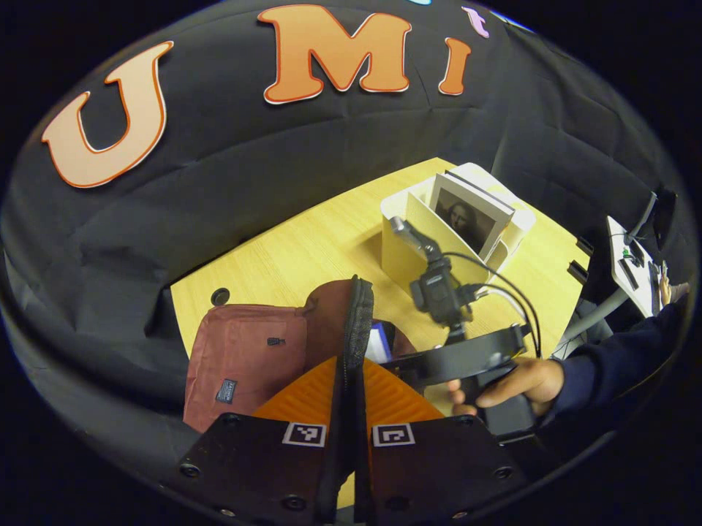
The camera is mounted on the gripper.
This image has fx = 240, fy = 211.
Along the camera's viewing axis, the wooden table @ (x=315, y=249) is 23.5 in out.
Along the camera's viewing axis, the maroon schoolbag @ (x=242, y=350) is 13.3 in out.
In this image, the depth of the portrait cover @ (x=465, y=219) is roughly 15.8 in.
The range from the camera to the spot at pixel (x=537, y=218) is 26.0 in.
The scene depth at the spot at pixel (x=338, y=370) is 4.7 in.
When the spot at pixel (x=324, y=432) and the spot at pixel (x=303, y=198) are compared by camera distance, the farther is the spot at pixel (x=303, y=198).
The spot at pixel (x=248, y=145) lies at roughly 14.6 in from the camera.
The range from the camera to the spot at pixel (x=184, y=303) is 19.7 in.
